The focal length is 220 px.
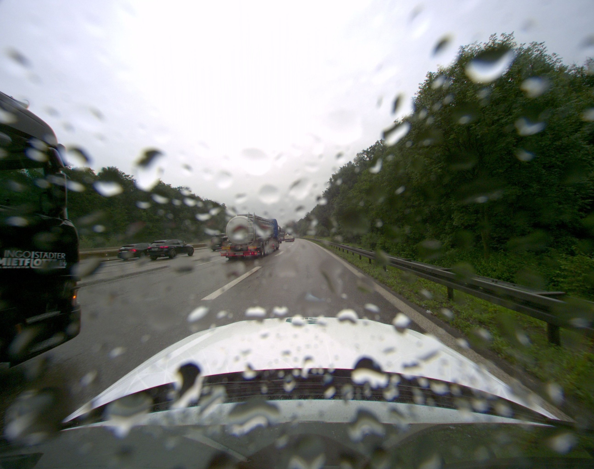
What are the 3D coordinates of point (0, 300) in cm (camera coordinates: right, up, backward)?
(-297, -66, -219)

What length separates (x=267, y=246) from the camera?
1833 centimetres

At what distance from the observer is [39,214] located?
2.54 metres

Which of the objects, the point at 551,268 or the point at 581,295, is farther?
the point at 551,268

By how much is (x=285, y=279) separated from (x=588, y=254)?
9004 millimetres

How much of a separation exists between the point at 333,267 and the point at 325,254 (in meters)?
7.22

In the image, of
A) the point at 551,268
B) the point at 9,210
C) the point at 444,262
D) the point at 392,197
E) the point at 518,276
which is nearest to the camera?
the point at 9,210

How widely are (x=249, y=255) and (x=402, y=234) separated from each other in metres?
12.3

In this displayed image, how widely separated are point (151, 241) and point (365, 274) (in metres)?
16.9

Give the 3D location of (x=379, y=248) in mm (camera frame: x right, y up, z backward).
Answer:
(8194, -1597, -23139)

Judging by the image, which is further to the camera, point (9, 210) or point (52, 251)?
point (52, 251)

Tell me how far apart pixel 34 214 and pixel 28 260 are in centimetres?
51

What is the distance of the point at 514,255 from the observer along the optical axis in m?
9.15

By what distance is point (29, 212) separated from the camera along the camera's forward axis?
2.46 meters

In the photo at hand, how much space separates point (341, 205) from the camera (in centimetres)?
4979

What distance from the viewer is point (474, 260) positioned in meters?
10.8

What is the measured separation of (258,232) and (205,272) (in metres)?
6.70

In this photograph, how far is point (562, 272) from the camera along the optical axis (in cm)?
688

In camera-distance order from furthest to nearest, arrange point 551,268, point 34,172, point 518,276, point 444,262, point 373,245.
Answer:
point 373,245
point 444,262
point 518,276
point 551,268
point 34,172

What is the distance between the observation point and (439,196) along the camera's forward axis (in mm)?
16728

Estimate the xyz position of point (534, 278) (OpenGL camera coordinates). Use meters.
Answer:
(8.64, -1.64, -8.23)

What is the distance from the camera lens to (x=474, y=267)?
429 inches

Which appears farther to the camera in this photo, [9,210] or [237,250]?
[237,250]
